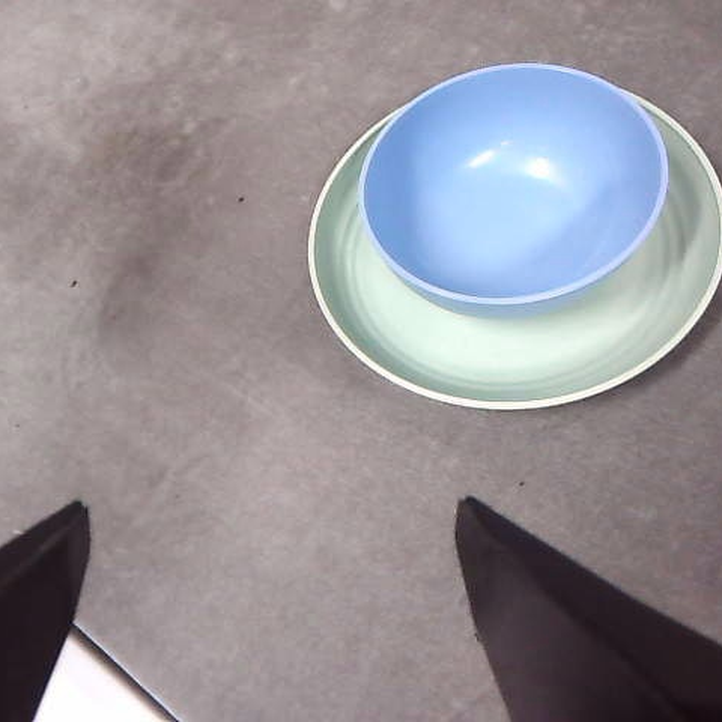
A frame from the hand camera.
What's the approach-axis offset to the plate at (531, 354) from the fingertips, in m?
0.212 m
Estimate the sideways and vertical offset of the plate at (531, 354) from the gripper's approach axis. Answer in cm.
Right 12.9 cm and down 4.8 cm
